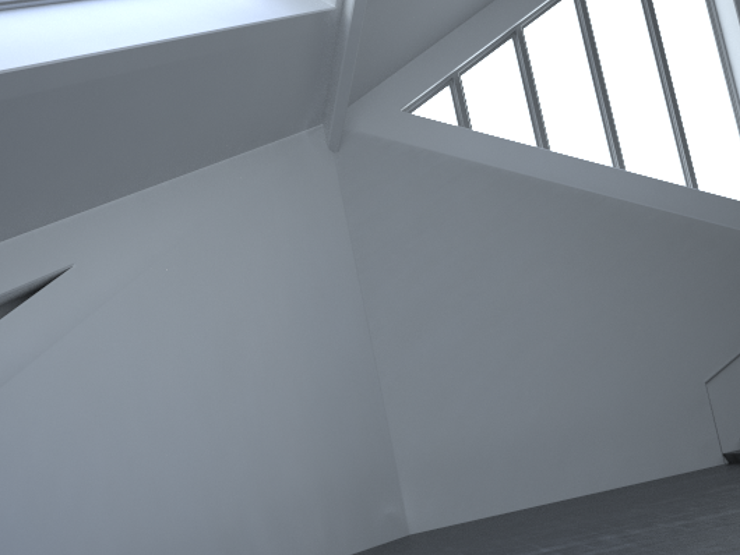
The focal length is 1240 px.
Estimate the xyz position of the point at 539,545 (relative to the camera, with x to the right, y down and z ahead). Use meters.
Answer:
(1.66, 2.63, 12.19)

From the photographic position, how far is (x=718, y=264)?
19.8 meters

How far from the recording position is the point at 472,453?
1779 cm

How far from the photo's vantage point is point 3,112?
10.9 meters

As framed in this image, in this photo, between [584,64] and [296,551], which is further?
[584,64]

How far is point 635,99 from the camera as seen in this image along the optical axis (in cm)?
2064

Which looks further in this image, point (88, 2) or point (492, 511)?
point (492, 511)

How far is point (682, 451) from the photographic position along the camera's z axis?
1890 cm

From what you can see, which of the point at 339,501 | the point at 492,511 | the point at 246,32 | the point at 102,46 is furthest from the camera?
the point at 492,511

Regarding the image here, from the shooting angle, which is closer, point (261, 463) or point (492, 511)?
point (261, 463)

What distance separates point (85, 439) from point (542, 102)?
1075cm

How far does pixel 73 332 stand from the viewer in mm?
12172

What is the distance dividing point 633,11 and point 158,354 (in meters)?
11.5

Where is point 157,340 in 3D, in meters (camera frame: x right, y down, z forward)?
(-2.30, 0.68, 13.31)

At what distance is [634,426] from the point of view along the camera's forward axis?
18.7 m

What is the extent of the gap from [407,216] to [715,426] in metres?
5.81

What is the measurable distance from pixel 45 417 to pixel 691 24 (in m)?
14.2

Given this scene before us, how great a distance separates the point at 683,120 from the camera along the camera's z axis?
20859 mm

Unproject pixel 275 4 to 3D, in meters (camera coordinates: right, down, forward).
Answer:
(-1.17, -3.39, 15.31)

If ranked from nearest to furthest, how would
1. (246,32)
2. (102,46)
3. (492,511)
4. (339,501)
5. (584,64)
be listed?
1. (102,46)
2. (246,32)
3. (339,501)
4. (492,511)
5. (584,64)

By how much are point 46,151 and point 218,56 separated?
2.85 meters

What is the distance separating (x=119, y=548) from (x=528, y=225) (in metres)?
9.03

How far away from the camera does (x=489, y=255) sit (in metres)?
18.5
